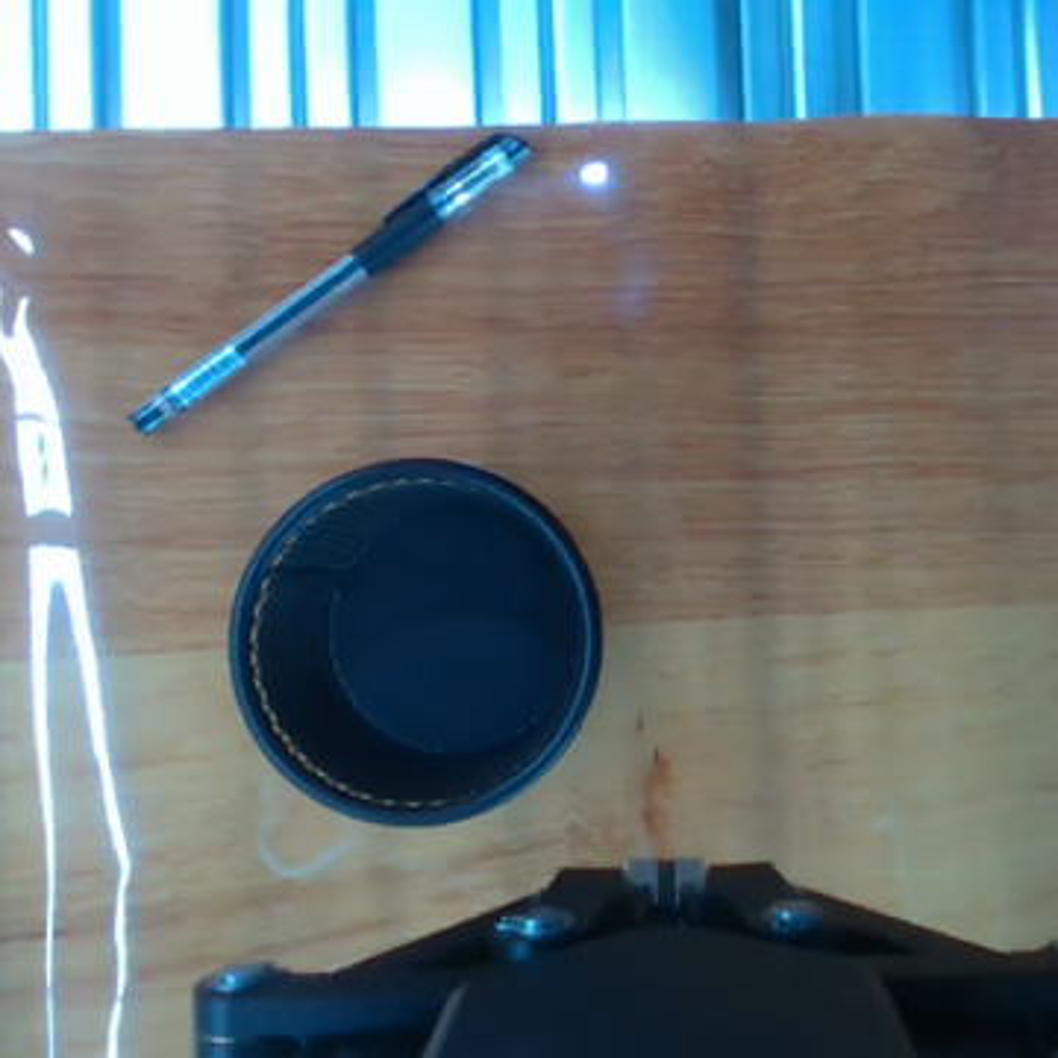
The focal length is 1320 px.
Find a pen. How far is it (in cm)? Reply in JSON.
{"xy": [483, 166], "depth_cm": 41.9}
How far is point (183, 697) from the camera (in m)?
0.410
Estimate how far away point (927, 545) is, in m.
0.432
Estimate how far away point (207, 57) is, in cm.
42.3
